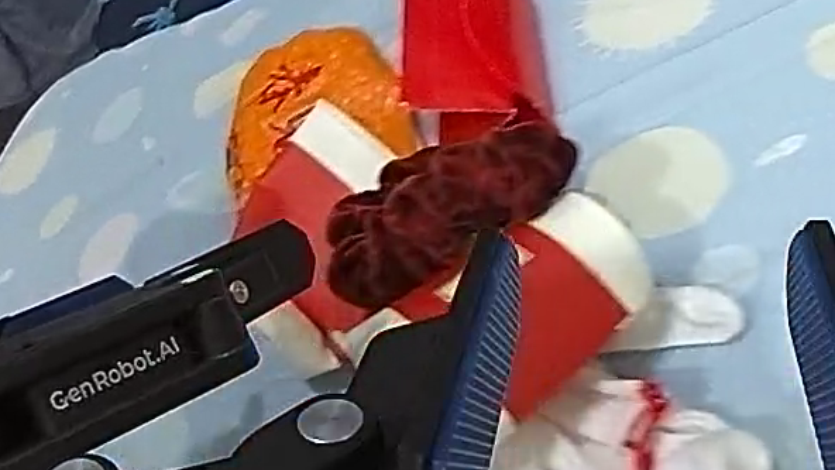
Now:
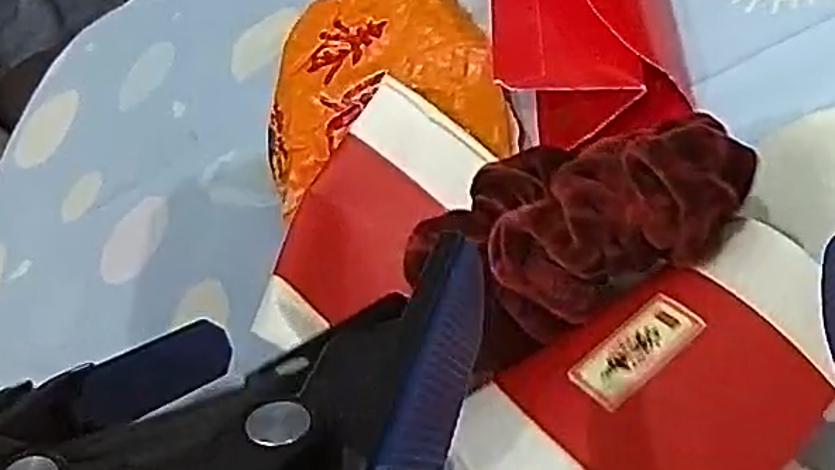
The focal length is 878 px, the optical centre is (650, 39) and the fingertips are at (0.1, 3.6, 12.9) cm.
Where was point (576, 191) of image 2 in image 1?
[444, 164]
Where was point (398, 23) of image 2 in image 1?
[331, 66]
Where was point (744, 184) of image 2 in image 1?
[568, 165]
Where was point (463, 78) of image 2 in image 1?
[382, 109]
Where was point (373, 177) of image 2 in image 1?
[305, 174]
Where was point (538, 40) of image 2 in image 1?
[435, 75]
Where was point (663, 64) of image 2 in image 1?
[531, 94]
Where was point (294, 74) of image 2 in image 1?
[247, 106]
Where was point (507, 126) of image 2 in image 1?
[412, 139]
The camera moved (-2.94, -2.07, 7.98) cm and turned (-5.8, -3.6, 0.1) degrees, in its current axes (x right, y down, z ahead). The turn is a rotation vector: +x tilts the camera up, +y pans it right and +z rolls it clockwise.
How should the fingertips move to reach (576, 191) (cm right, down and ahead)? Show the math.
Match in image 1: (444, 164)
Lens distortion: small
With the camera's turn undone = (444, 164) rotated by (5.8, 3.6, -0.1) degrees = (503, 74)
Disparity in y = 74 - 191 = -117 px
Pixels from centre = 74 - 39 = 35 px
Depth = (focal length * move down - pixels from centre * move ahead) / disparity = (878 * (-2.07) - 35 * 7.98) / (-117) = (-1817.46 - 279.3) / (-117) = -2096.76 / (-117) = 17.9 cm
Right of the camera = (x - centre x) * depth / focal length = (576 - 650) * 17.9 / 878 = -1.5 cm
Down from the camera = (y - centre y) * depth / focal length = (191 - 39) * 17.9 / 878 = 3.1 cm
From the fingertips = (right, down, depth) - fingertips = (-1.5, 3.1, 17.9) - (0.1, 3.6, 12.9) = (-1.6, -0.5, 5.0) cm
Is that point where the fingertips would close? no
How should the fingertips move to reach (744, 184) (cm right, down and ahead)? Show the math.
Match in image 1: (568, 165)
Lens distortion: small
With the camera's turn undone = (568, 165) rotated by (5.8, 3.6, -0.1) degrees = (624, 75)
Disparity in x = 624 - 744 = -120 px
Pixels from centre = 624 - 650 = -26 px
Depth = (focal length * move right - pixels from centre * move ahead) / disparity = (878 * (-2.94) - (-26) * 7.98) / (-120) = (-2581.32 - (-207.48)) / (-120) = -2373.84 / (-120) = 19.8 cm
Right of the camera = (x - centre x) * depth / focal length = (744 - 650) * 19.8 / 878 = 2.1 cm
Down from the camera = (y - centre y) * depth / focal length = (184 - 39) * 19.8 / 878 = 3.3 cm
From the fingertips = (right, down, depth) - fingertips = (2.1, 3.3, 19.8) - (0.1, 3.6, 12.9) = (2.0, -0.3, 6.9) cm
Is that point where the fingertips would close? no
